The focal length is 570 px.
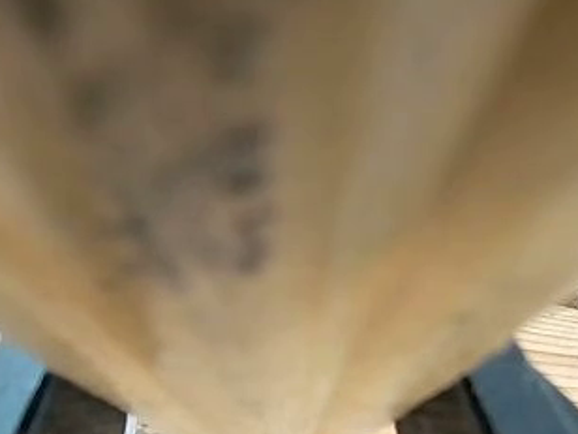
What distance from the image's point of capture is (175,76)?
0.039m

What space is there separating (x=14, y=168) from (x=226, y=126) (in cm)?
1.7

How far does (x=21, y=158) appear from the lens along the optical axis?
0.043m

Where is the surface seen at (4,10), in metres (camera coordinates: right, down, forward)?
(-0.018, -0.013, 0.037)

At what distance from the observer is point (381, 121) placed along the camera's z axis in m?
0.043

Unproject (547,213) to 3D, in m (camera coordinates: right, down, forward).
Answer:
(0.023, 0.000, 0.051)

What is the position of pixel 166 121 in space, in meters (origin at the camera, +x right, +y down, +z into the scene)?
(-0.009, -0.007, 0.041)

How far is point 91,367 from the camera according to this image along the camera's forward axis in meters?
0.066

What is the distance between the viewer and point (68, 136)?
4.2 cm

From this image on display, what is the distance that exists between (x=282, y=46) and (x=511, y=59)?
0.016 meters

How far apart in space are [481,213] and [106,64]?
3.3 centimetres

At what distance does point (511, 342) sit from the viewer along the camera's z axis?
0.240 feet

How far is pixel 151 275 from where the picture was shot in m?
0.053

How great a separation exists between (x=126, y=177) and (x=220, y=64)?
0.040 feet

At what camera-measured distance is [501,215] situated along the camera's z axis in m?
0.051

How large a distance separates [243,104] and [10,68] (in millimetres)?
16

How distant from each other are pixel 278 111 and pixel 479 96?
0.015 metres

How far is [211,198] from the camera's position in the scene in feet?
0.151
